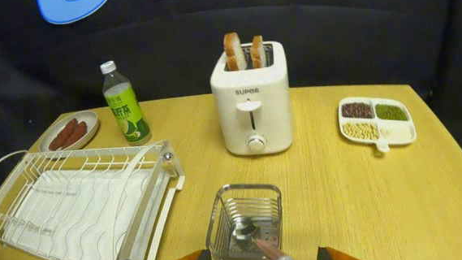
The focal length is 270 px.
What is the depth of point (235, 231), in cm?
32.5
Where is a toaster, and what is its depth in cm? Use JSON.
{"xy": [252, 91], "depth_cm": 38.2}
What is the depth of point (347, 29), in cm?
65.5
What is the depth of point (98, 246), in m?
0.316
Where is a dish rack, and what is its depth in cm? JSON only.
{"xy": [79, 209], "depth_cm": 38.2}
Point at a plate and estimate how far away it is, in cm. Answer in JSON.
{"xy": [85, 117], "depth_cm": 63.9}
